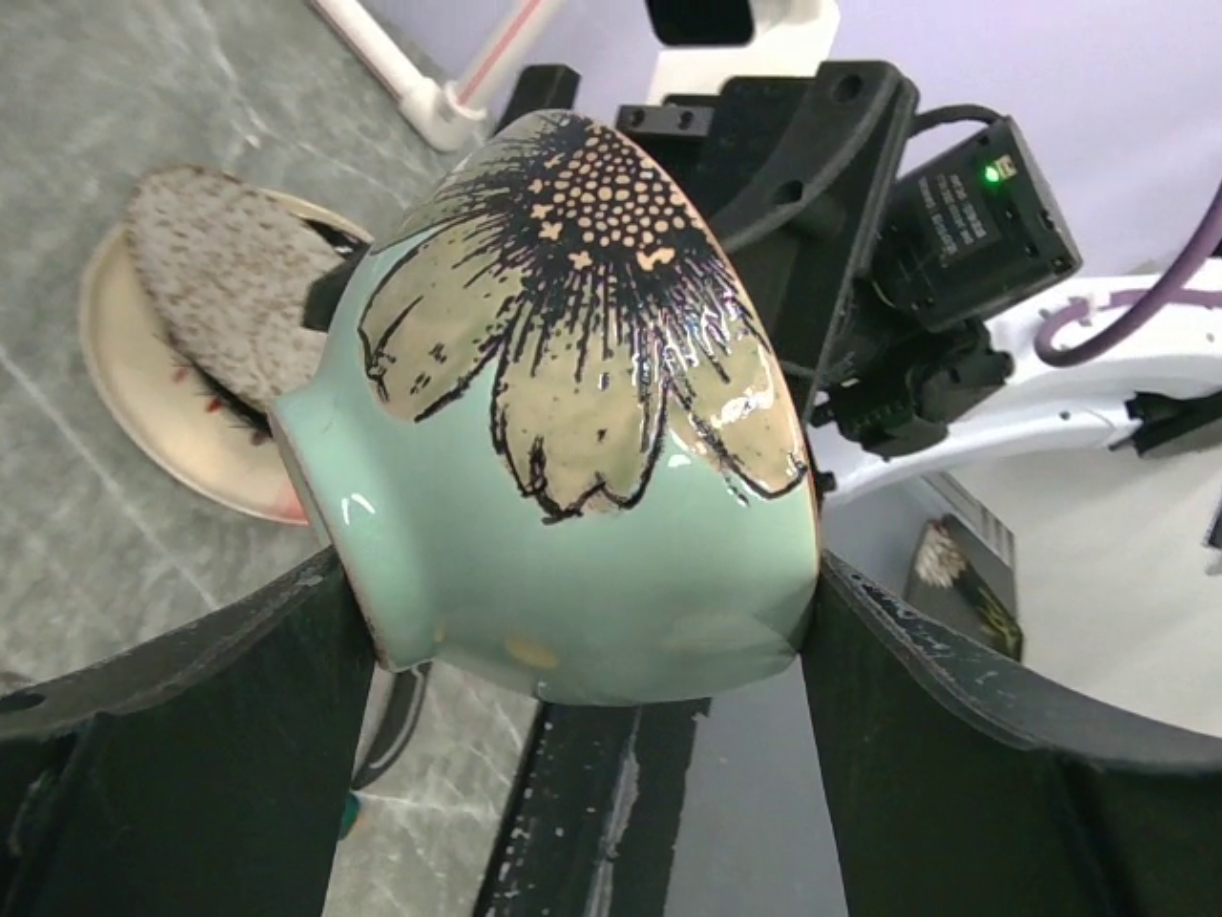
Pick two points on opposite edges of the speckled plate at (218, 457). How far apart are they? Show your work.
Physical size ≈ 14.6 cm
Edges: (84, 273), (252, 515)
Size in the image = √((252 - 84)² + (515 - 273)²) = 295 px
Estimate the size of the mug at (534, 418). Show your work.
Physical size ≈ 8.8 cm
Edges: (426, 202), (674, 699)
Size in the image = √((674 - 426)² + (699 - 202)²) = 555 px
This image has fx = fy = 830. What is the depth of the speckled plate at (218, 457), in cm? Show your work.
Distance = focal length · physical size / size in the image = 830 · 14.6 / 295 = 41.1 cm
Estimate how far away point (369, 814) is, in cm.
41.1
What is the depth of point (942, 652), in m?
0.094
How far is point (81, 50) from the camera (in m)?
0.462
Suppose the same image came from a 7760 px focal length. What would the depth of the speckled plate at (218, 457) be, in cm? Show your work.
Distance = focal length · physical size / size in the image = 7760 · 14.6 / 295 = 384.1 cm
